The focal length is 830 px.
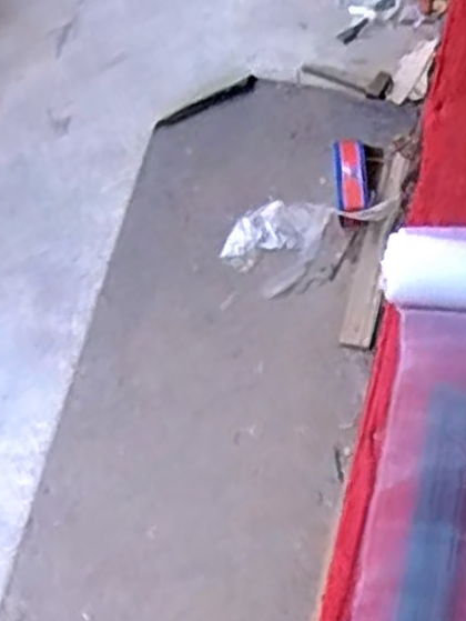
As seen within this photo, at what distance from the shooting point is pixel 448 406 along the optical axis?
682 millimetres

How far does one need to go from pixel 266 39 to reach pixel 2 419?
1.076 m

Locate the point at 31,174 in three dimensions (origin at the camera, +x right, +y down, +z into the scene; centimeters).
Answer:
(-43.0, -28.3, 191.9)

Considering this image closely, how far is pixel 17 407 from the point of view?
164.3cm

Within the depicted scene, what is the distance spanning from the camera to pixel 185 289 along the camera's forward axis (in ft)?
5.709

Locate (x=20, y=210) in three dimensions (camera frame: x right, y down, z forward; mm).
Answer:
(-446, -203, 1872)

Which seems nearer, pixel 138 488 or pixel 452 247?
pixel 452 247

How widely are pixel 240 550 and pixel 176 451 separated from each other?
9.37 inches

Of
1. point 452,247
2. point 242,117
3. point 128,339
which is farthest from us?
point 242,117

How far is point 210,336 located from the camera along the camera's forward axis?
5.527ft

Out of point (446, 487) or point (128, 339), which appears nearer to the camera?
point (446, 487)

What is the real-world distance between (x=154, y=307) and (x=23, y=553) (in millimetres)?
544

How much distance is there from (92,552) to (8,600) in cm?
16.6

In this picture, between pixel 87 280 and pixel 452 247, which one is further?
pixel 87 280

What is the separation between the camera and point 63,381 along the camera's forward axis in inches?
65.42

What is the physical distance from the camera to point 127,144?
1941mm

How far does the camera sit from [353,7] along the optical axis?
2132mm

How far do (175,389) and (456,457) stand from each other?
102.6 cm

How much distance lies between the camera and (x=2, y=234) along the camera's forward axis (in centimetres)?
186.4

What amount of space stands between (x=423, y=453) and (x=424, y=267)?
17.9cm

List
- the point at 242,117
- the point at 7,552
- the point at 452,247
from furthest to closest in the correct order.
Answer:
the point at 242,117, the point at 7,552, the point at 452,247

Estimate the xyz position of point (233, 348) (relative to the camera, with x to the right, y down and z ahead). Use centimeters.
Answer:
(0.2, 7.7, 166.3)

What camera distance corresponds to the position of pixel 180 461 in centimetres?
159.0
